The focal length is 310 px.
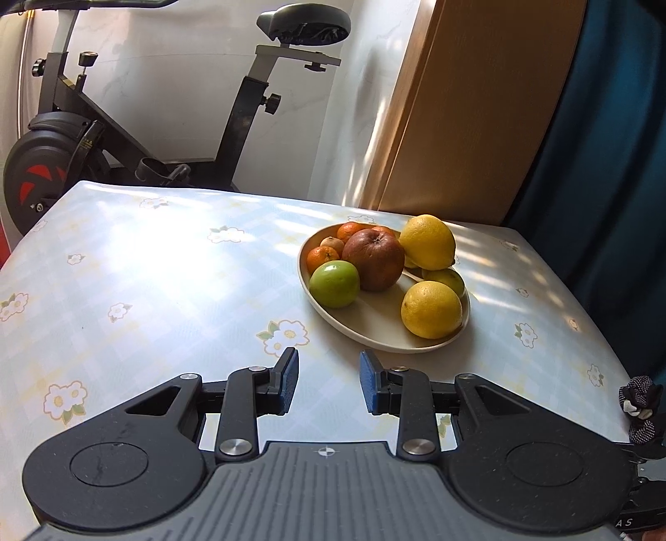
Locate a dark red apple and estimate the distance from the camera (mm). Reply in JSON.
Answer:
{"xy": [375, 258], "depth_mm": 307}

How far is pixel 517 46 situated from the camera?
0.34m

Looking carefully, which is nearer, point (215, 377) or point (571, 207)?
point (215, 377)

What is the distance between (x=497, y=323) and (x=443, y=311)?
13.6 cm

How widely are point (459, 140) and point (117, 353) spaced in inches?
22.38

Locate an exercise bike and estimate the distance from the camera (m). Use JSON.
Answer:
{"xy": [83, 137], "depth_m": 0.551}

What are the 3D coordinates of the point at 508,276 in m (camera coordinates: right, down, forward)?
(0.293, -0.007, 0.441)

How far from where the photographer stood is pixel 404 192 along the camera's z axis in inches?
20.89

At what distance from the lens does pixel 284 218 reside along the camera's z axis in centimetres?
42.4

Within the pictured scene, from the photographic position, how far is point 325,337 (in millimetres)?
287

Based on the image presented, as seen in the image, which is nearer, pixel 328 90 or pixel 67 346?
pixel 67 346

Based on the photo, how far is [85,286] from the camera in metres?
0.26

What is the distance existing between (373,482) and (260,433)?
0.18 m

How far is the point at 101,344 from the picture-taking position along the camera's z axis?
218mm

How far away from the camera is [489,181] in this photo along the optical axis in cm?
53.2

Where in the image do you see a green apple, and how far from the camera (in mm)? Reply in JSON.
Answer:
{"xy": [334, 283], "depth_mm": 285}

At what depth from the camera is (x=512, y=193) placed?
56.0 centimetres

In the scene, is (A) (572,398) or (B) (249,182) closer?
(A) (572,398)

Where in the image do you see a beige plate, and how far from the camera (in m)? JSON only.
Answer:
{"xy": [377, 329], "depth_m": 0.302}

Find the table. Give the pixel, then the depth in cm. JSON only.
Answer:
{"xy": [146, 271], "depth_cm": 29.4}

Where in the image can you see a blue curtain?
(616, 146)

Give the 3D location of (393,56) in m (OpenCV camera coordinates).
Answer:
(0.125, -0.424, 0.465)

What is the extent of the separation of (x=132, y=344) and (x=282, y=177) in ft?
3.19
